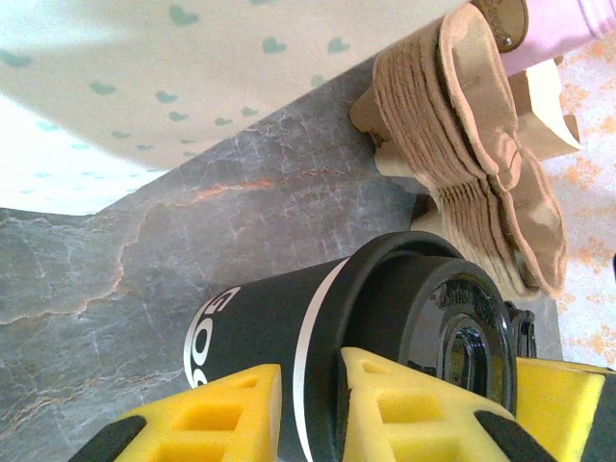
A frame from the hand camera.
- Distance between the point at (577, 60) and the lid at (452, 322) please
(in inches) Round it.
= 31
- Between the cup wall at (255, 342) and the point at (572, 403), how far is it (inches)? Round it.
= 4
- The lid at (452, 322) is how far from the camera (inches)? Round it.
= 5
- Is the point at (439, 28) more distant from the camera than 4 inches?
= yes
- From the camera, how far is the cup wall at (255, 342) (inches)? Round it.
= 5
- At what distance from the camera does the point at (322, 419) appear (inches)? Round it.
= 3
